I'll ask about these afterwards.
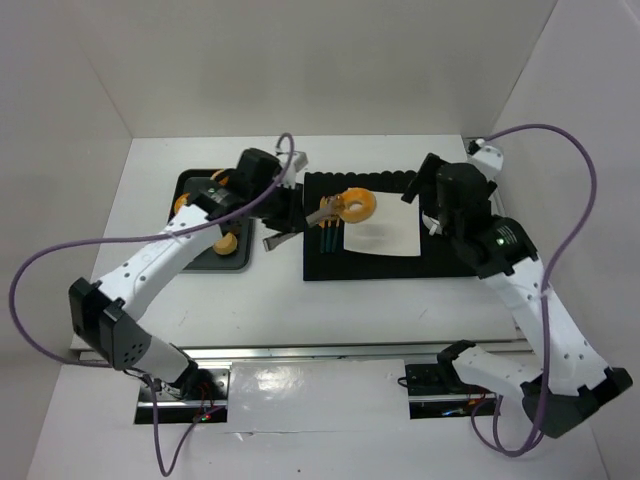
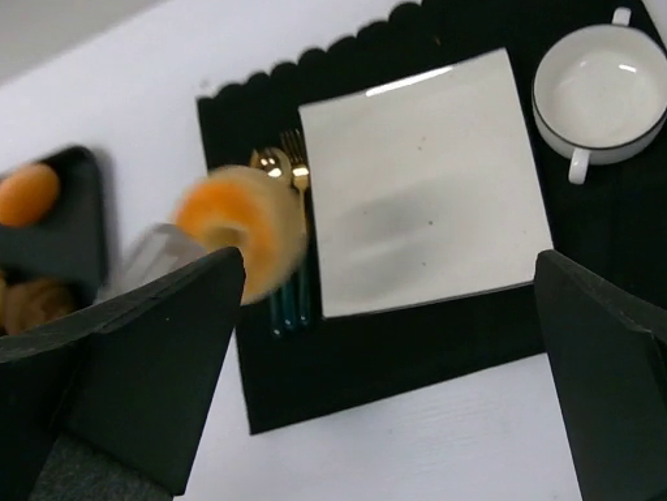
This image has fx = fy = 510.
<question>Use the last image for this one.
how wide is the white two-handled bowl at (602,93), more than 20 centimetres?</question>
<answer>No.</answer>
